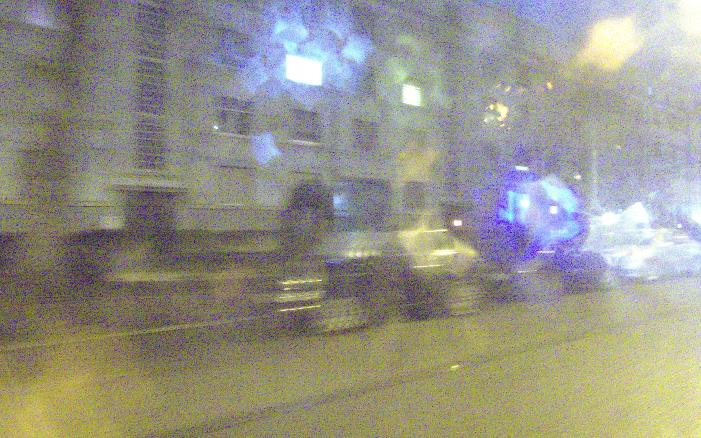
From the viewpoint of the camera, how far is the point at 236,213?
58.7 ft

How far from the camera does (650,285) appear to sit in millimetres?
9424

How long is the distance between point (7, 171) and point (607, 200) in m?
41.1

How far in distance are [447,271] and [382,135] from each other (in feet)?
55.3

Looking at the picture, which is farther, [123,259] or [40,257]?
[123,259]

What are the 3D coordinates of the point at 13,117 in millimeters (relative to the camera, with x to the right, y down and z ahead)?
(-11868, -3420, 13665)

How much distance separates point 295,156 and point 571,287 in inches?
537

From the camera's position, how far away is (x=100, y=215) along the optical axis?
15.0m

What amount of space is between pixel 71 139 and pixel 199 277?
4027mm

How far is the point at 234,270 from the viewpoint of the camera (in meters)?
10.6

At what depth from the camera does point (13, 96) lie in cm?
1368

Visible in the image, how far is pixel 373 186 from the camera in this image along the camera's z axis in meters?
24.0

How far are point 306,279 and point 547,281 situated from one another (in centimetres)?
521

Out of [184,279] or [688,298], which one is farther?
[184,279]

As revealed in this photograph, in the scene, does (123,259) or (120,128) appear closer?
(123,259)

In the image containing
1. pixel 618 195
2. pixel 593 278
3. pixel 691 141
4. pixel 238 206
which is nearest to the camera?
pixel 593 278

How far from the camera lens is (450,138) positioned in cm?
2598

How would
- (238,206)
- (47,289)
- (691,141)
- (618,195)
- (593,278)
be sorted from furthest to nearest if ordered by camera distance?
1. (618,195)
2. (691,141)
3. (238,206)
4. (593,278)
5. (47,289)

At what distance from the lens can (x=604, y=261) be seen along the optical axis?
955 centimetres

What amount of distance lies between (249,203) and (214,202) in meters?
1.60

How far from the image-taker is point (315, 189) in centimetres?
1348

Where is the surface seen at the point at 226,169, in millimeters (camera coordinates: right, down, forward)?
(-5626, -2158, 17845)

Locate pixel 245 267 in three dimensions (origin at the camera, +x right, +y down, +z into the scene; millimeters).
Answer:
(-2859, 1270, 10723)
